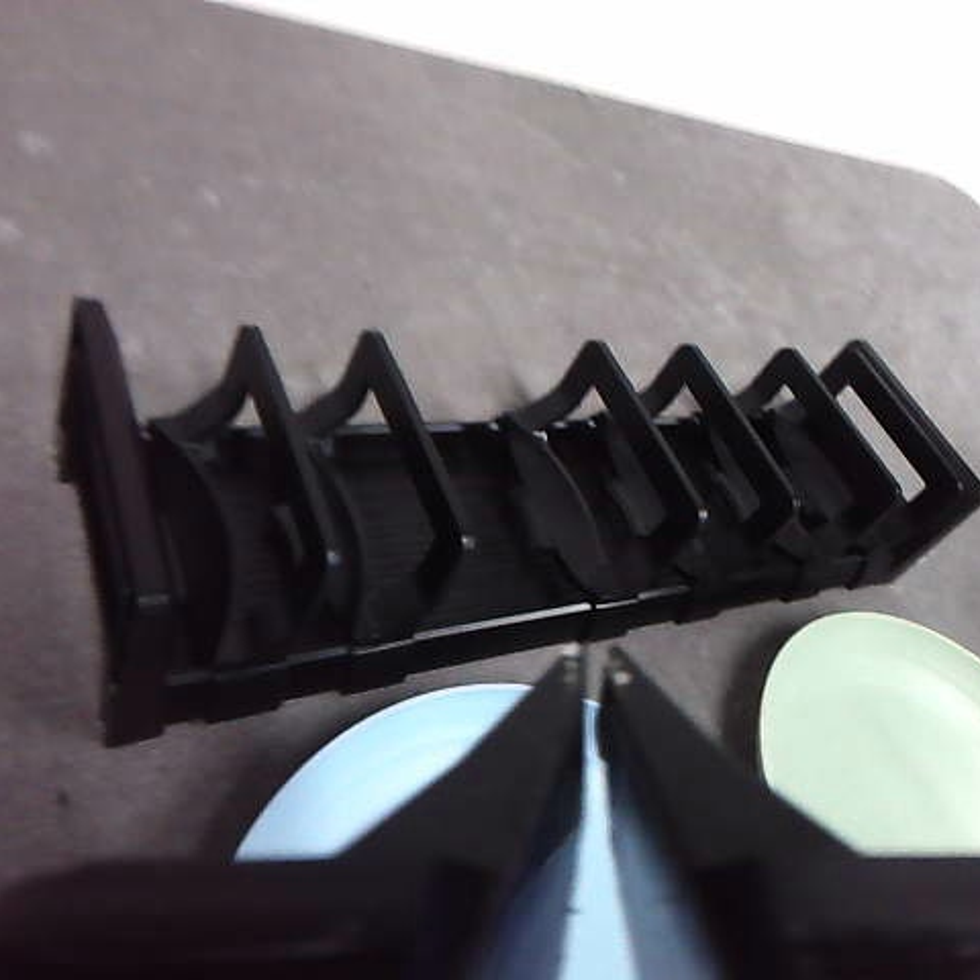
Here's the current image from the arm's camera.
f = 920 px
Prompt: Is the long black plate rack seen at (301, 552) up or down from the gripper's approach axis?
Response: down

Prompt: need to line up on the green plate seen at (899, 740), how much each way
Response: 5.7 inches right, 7.6 inches down

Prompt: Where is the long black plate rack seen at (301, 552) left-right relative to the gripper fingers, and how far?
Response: 3.8 inches left

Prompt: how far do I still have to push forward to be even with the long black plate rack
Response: 6.4 inches

